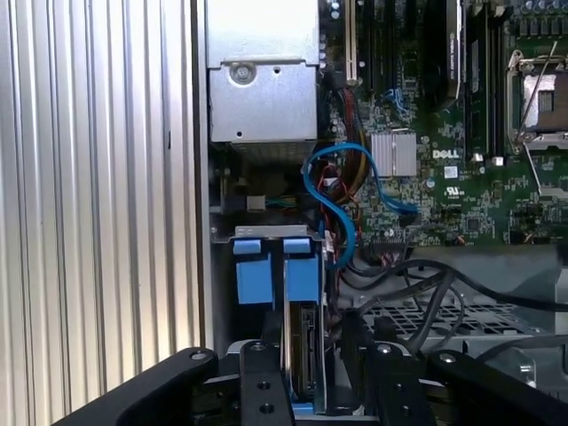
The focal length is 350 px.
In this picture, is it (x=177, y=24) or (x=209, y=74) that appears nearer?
(x=209, y=74)

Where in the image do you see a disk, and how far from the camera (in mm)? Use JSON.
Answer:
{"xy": [307, 346], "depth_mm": 223}

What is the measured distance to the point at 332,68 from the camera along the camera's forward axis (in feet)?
1.126

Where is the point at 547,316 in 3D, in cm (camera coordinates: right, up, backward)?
(21.4, -8.0, -28.1)

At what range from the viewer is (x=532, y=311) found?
297 mm

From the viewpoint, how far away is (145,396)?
8.7cm

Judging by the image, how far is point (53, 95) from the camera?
0.364 metres

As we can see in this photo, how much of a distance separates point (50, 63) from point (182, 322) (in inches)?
12.04

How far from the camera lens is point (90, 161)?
36.5cm

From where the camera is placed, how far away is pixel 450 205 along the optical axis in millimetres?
351

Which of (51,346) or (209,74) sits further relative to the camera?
(51,346)

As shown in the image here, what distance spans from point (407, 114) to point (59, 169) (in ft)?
1.187

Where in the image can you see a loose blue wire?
(325,199)

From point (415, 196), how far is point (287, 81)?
0.670 ft

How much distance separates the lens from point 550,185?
0.352 meters

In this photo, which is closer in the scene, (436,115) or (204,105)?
(204,105)

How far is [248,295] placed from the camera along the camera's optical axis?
21.7 cm

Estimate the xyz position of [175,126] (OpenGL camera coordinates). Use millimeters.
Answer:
(-114, 96, -369)

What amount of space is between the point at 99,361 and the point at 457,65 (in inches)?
17.43
